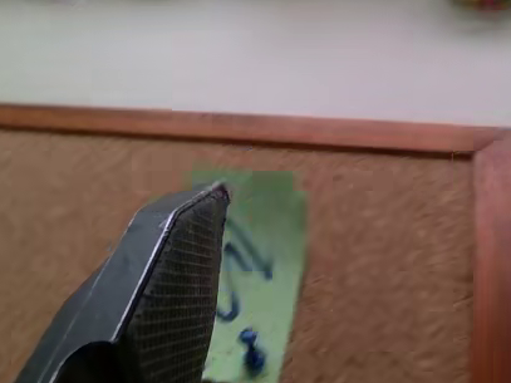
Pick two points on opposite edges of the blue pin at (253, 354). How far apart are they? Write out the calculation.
True span ~ 1.4 cm
Endpoints: (248, 328), (258, 374)
Apparent span = sqrt((258 - 248)**2 + (374 - 328)**2) = 47 px
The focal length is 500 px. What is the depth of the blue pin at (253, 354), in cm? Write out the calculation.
Depth = focal length * true span / apparent span = 500 * 1.4 / 47 = 14.9 cm
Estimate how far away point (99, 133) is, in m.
0.247
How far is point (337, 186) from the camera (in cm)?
19.9
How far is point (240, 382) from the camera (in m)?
0.149
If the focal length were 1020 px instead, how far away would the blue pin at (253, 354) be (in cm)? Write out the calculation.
Depth = focal length * true span / apparent span = 1020 * 1.4 / 47 = 30.4 cm
